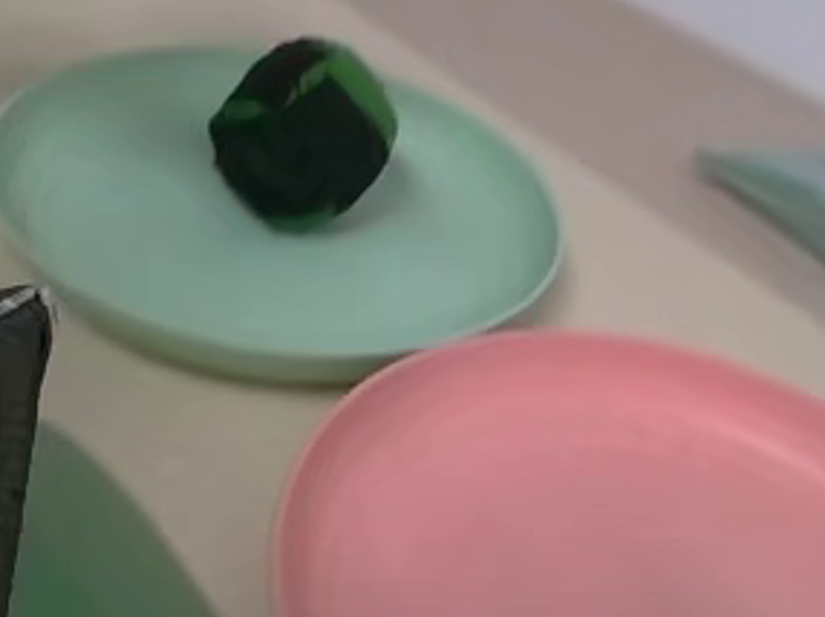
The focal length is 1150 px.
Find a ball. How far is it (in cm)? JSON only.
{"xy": [307, 134], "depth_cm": 37.5}
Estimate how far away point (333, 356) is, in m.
0.320
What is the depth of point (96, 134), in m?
0.424
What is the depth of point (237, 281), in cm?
36.3
